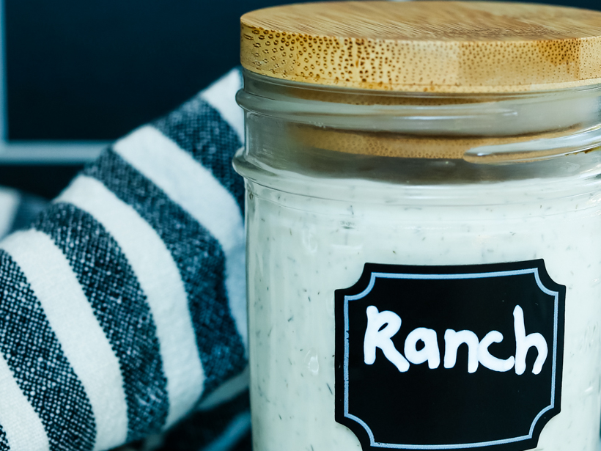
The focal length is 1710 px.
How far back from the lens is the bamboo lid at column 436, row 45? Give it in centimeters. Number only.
36.1
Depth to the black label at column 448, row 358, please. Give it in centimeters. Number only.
37.9
